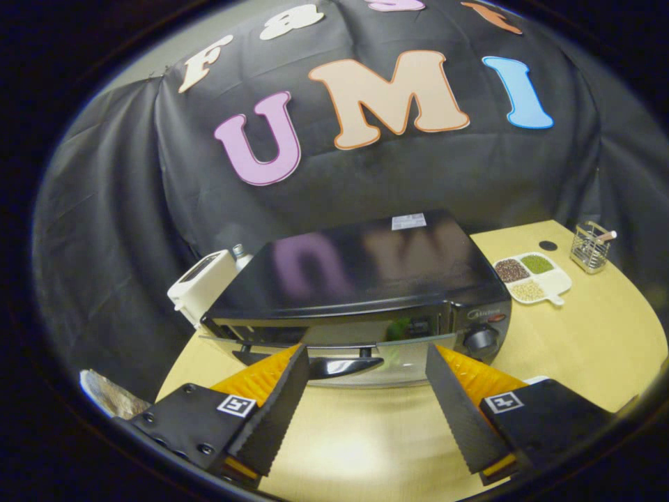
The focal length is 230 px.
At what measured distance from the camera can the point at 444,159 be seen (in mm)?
493

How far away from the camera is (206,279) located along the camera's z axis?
1.625 feet

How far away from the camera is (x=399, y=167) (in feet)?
1.761

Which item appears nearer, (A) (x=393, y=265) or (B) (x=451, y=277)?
(B) (x=451, y=277)

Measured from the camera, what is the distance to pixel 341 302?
19.2 cm

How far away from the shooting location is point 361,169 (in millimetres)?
562

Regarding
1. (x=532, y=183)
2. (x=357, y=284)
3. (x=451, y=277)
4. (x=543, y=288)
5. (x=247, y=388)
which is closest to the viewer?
(x=247, y=388)

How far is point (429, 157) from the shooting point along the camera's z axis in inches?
19.72

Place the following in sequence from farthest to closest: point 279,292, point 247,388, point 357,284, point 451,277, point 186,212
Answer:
point 186,212
point 279,292
point 357,284
point 451,277
point 247,388

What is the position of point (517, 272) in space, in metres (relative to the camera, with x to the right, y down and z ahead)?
(0.373, 0.047, 0.358)

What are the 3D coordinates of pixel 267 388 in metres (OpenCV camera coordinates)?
(-0.035, 0.073, 0.086)

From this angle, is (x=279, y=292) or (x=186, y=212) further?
(x=186, y=212)

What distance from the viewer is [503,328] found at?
6.02 inches

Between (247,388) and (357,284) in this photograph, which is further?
(357,284)

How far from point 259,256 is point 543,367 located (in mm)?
482

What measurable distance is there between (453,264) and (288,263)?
0.201m

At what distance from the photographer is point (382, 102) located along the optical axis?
44.1 centimetres

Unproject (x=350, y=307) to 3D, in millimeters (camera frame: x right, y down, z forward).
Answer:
(12, 54, 183)

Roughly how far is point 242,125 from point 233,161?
13.7 centimetres

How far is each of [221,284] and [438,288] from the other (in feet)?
1.768

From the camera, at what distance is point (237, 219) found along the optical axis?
2.410 ft

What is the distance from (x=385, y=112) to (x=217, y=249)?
0.757 meters

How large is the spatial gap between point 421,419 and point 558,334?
27.1 centimetres
